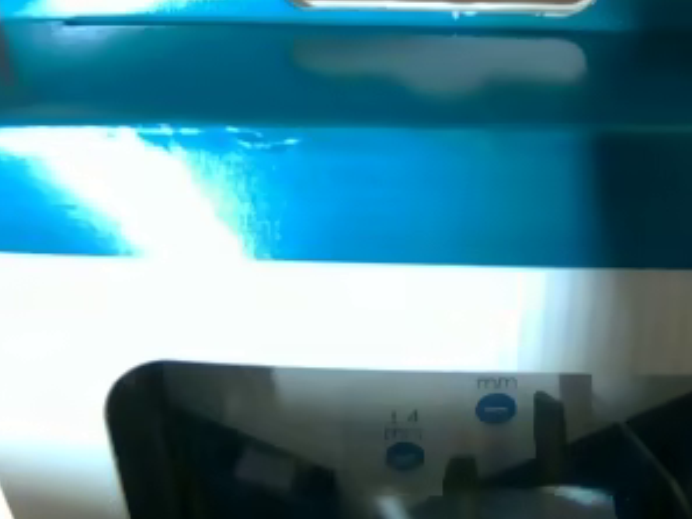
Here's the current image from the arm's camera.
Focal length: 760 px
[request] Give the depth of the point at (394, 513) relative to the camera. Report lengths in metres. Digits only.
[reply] 0.082
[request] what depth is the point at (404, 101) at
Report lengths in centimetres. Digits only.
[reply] 5.2
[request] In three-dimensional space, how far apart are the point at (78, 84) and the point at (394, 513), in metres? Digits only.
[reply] 0.054
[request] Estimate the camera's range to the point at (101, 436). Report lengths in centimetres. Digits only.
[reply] 6.4
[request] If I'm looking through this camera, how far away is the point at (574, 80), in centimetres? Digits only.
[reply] 5.4
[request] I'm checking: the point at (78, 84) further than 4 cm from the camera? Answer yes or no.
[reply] yes
